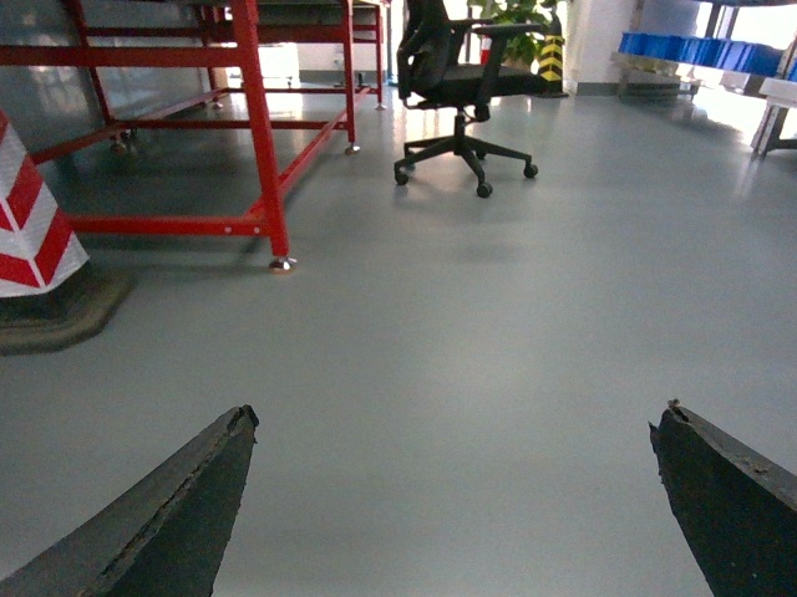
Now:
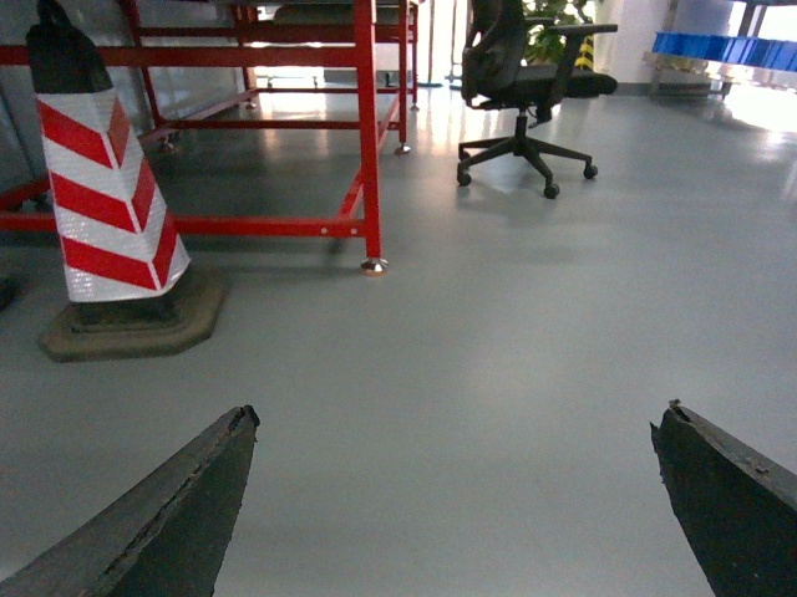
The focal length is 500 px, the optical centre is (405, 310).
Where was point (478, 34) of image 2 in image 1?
[415, 34]
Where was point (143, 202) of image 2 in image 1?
[23, 200]
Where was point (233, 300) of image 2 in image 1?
[133, 298]
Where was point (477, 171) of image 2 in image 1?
[420, 170]
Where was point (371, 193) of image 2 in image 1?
[271, 193]
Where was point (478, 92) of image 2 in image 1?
[412, 92]
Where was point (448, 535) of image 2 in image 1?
[268, 528]
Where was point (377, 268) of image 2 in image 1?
[286, 266]
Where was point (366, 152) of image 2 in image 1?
[262, 153]
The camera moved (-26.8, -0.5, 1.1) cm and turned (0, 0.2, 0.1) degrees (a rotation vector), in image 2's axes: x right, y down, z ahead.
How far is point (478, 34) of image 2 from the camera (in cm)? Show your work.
Match in image 1: (415, 34)
Lens distortion: small
With the camera's turn undone = (415, 34) rotated by (0, -0.2, -0.1) degrees = (413, 34)
Shift in x = 413 - 478 = -65 px
Pixels from centre = 413 - 405 = 8 px
Depth = (focal length * move right - pixels from centre * move ahead) / shift = (500 * (-26.8) - 8 * 1.1) / (-65) = (-13400 - 8.8) / (-65) = -13408.8 / (-65) = 206.3 cm
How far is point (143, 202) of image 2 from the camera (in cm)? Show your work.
Match in image 1: (23, 200)
Lens distortion: small
With the camera's turn undone = (23, 200) rotated by (0, -0.2, -0.1) degrees = (20, 200)
Shift in x = 20 - 143 = -123 px
Pixels from centre = 20 - 405 = -385 px
Depth = (focal length * move right - pixels from centre * move ahead) / shift = (500 * (-26.8) - (-385) * 1.1) / (-123) = (-13400 - (-423.5)) / (-123) = -12976.5 / (-123) = 105.5 cm
